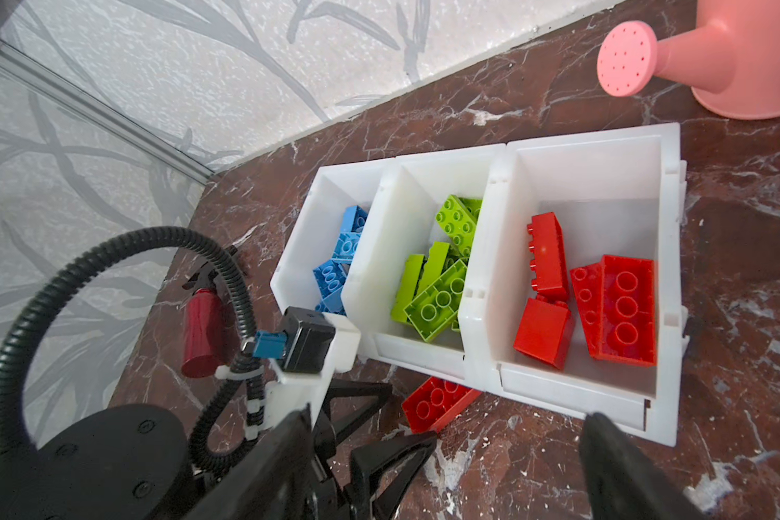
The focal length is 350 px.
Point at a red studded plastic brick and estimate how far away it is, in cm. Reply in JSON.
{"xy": [542, 336], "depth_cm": 25.7}
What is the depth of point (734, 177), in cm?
27.2
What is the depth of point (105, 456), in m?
0.15
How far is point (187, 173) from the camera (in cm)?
80.6
